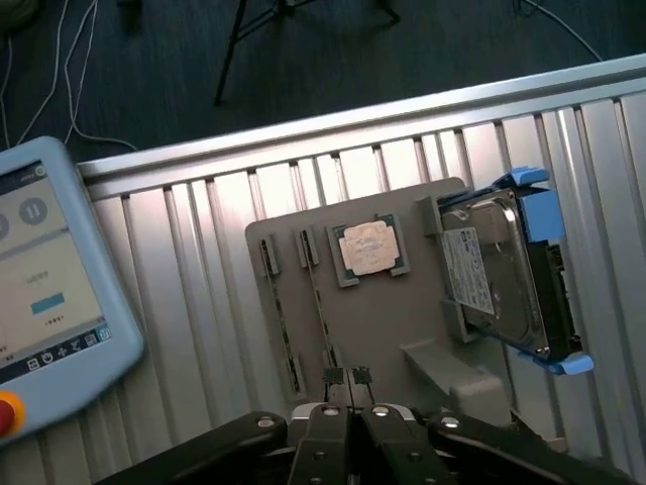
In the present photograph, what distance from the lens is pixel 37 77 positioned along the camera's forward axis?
119.9 cm

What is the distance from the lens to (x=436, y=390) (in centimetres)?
27.4

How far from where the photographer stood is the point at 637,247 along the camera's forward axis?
0.380 m

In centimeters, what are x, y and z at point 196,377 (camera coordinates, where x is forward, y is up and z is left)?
(36.5, -11.9, 11.6)

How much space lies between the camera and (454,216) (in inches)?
11.97

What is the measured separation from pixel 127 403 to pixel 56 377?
0.218 ft

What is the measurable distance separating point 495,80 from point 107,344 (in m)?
1.285

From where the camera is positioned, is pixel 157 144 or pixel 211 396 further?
pixel 157 144

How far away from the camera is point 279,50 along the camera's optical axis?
3.934ft

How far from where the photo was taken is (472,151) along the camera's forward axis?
0.377 metres

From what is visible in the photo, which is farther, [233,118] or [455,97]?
[233,118]

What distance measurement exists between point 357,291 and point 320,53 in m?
1.050

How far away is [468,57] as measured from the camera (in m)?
1.215

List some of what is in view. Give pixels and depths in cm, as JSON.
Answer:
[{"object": "inner ram", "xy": [318, 303], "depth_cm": 35.6}, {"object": "outer ram", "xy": [280, 314], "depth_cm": 36.1}, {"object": "teach pendant", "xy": [51, 293], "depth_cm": 33.3}, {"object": "processor", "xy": [371, 249], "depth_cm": 35.1}, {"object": "holder", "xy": [380, 329], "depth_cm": 36.3}]

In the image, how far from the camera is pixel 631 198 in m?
0.380

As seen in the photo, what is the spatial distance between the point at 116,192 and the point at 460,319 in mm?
327

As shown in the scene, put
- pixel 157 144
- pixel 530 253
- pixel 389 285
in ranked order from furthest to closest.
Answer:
pixel 157 144
pixel 389 285
pixel 530 253

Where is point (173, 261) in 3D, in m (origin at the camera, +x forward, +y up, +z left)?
(0.367, -0.013, 0.138)
